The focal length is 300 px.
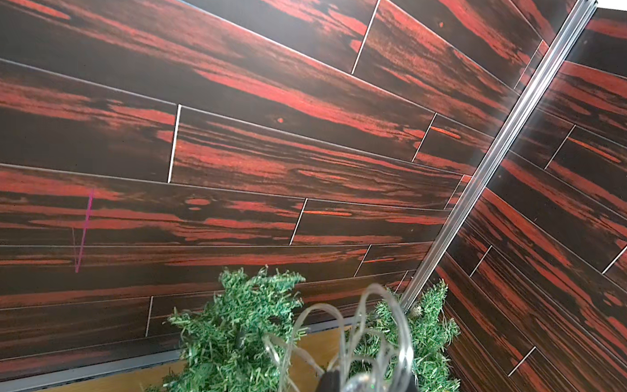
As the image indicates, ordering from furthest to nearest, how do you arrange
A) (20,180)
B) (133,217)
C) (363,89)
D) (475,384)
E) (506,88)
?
(475,384) > (506,88) > (363,89) > (133,217) > (20,180)

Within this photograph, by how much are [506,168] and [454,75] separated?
32.2 cm

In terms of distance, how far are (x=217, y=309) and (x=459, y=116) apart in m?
0.606

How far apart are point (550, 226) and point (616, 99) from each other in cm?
27.9

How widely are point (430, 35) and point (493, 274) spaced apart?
0.584m

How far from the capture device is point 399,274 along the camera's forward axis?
90.8cm

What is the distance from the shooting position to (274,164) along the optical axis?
0.531m

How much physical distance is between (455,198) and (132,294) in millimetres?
772

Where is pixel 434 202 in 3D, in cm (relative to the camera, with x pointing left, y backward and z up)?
(-33.4, -78.2, -1.7)

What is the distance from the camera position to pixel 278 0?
16.16 inches

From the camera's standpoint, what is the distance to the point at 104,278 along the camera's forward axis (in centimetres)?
52.2

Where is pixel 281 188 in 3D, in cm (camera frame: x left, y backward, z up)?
(5.3, -56.3, 1.0)

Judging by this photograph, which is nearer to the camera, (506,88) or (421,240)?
(506,88)

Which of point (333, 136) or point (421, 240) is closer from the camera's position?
point (333, 136)

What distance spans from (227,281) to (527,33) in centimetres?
73.8

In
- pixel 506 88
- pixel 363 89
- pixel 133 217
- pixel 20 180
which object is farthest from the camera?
pixel 506 88

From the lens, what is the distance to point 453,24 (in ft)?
1.707

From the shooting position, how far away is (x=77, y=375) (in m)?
0.591

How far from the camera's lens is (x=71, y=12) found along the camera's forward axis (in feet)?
1.156

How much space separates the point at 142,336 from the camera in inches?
24.35

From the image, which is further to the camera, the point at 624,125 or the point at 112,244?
the point at 624,125

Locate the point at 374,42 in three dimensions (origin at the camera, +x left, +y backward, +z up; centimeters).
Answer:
(-10.1, -48.5, 22.8)

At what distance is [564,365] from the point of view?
0.576 metres
